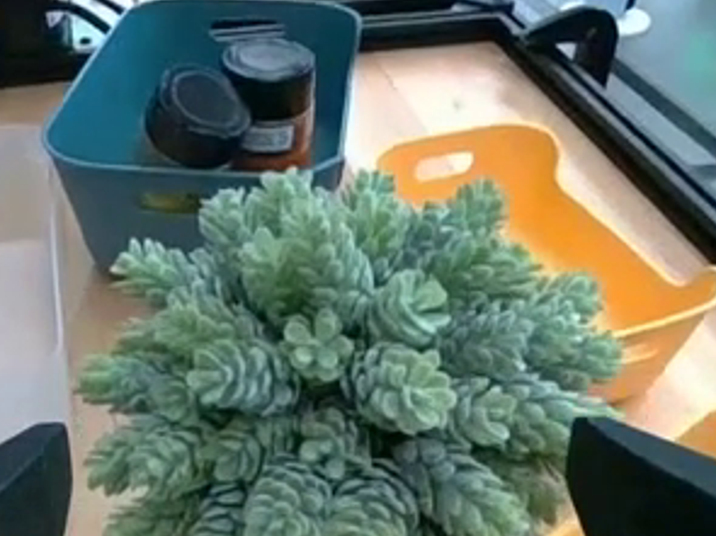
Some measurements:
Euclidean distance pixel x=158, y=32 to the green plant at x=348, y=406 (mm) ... 362
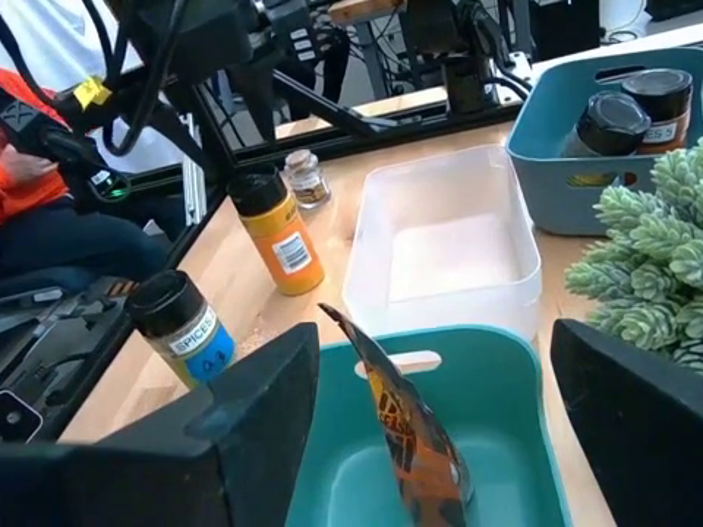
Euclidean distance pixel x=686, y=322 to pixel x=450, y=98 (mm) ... 483
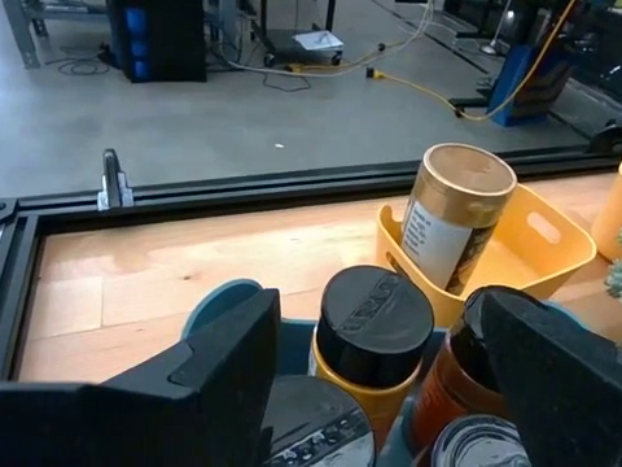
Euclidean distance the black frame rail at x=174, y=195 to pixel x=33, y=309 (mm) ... 135
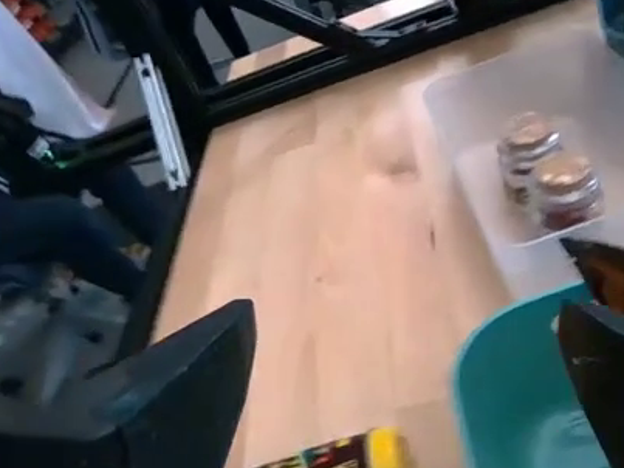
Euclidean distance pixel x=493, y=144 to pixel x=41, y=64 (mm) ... 3322
